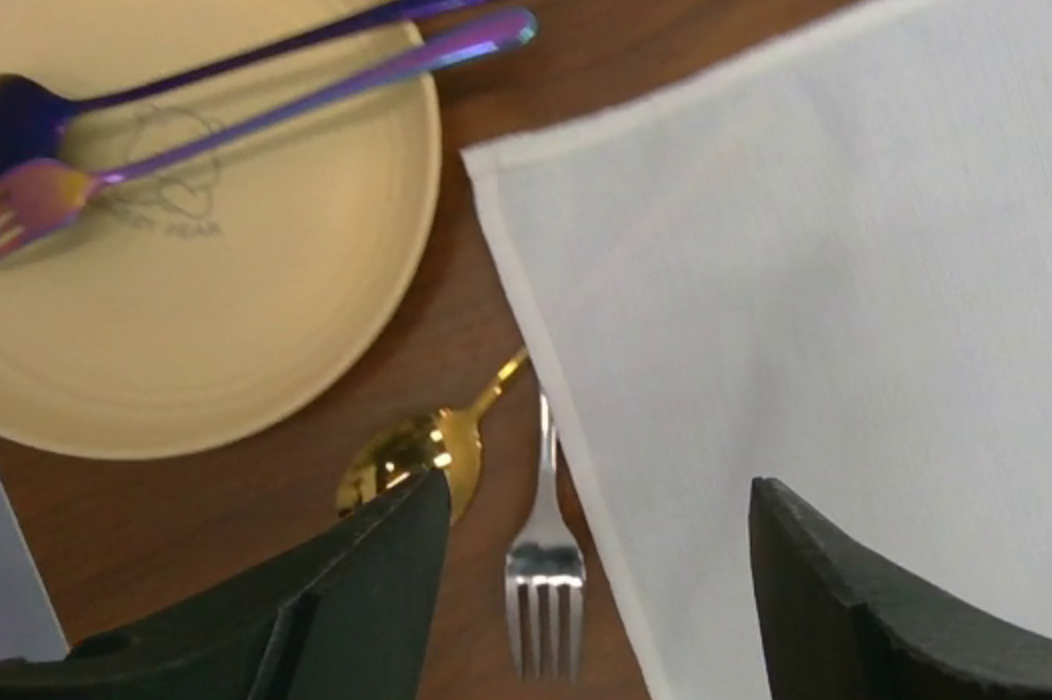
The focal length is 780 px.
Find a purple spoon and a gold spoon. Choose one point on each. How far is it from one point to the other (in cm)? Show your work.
Purple spoon: at (29, 117), depth ≈ 24.4 cm
Gold spoon: at (433, 439), depth ≈ 26.0 cm
Offset across the image ≈ 16.1 cm
Depth offset = 26.0 - 24.4 = 1.6 cm
Distance = sqrt(offset across the image^2 + depth offset^2) = sqrt(16.1^2 + 1.6^2) = 16.2 cm
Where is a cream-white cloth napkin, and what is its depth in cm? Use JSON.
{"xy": [921, 263], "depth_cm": 28.5}
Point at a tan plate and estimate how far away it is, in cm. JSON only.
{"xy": [223, 287], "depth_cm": 26.7}
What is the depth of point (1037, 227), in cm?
28.8
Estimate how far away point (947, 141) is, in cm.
28.5
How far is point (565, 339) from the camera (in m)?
0.278
